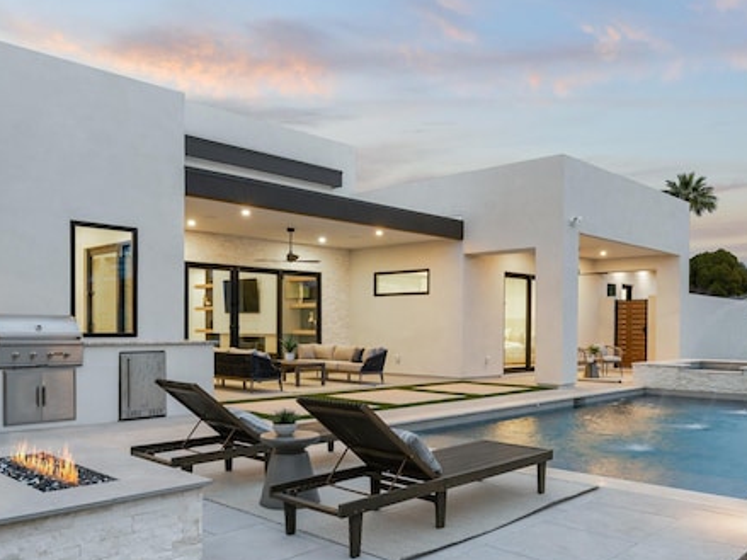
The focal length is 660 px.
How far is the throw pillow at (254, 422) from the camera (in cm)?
577.3
